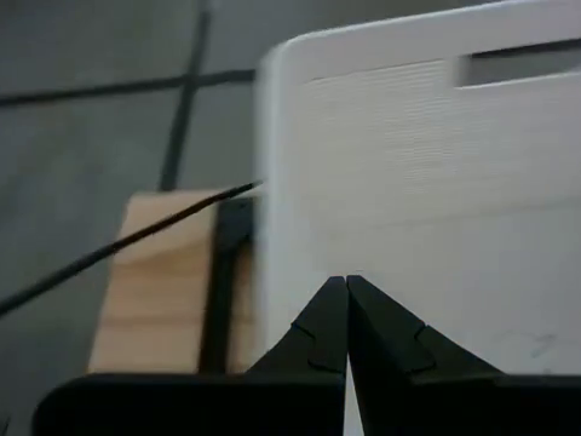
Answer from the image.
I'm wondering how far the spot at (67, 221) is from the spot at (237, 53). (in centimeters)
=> 109 cm
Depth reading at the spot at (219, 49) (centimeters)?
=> 199 cm
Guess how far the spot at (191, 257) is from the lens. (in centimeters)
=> 41 cm
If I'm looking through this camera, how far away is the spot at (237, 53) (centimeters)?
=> 194 cm
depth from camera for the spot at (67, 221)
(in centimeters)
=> 160 cm
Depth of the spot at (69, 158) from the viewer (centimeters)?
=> 176 cm
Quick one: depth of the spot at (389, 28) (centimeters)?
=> 22 cm
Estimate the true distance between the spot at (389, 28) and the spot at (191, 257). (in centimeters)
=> 29 cm
